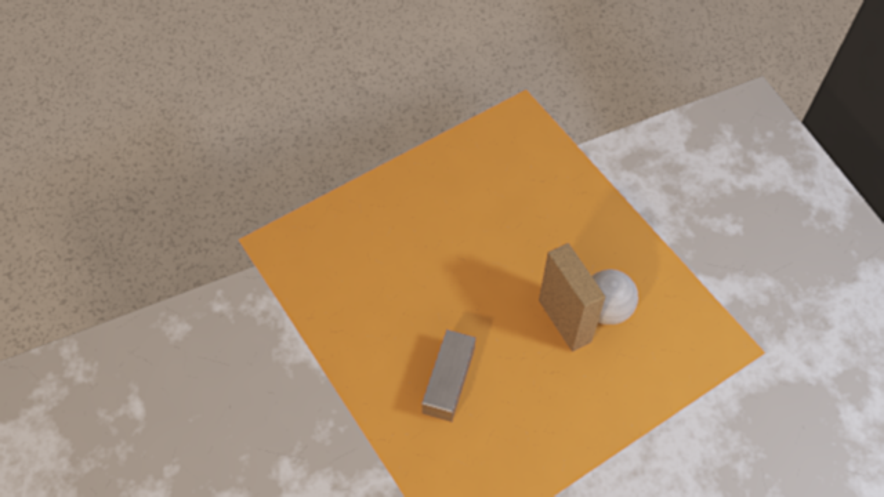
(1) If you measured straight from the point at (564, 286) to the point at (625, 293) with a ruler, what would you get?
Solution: 74 millimeters
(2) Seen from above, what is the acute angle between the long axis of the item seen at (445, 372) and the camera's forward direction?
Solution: 17 degrees
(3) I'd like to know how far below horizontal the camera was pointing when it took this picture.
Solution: 59 degrees
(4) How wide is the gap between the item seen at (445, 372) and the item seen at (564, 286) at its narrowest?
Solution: 86 millimeters
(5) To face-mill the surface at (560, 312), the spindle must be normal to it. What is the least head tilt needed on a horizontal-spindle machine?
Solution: 0 degrees
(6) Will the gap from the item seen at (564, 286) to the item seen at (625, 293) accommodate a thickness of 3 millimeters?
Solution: yes
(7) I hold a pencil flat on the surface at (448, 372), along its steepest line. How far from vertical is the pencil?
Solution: 90 degrees
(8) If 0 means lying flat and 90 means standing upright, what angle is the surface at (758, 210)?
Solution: 0 degrees
